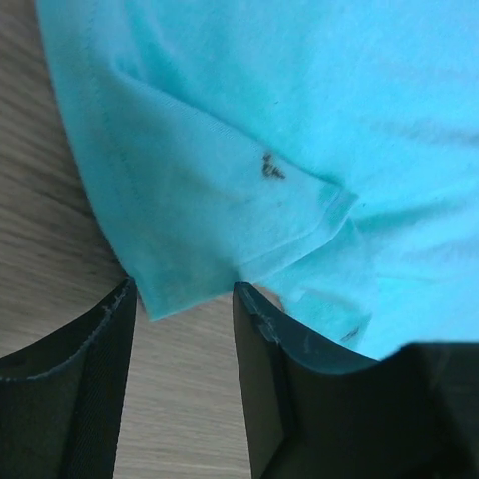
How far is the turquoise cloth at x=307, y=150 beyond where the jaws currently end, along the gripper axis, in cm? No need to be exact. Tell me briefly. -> 4 centimeters.
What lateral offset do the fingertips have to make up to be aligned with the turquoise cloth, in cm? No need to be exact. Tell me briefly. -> Should be 5 centimeters to the right.
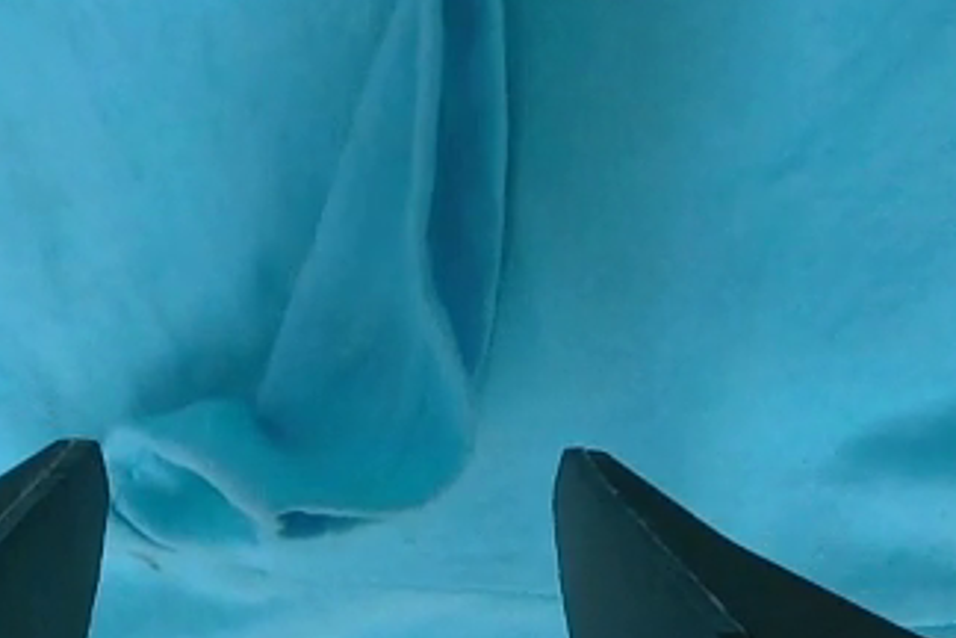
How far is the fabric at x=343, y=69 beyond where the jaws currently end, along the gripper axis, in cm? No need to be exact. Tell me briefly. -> 7 centimeters.
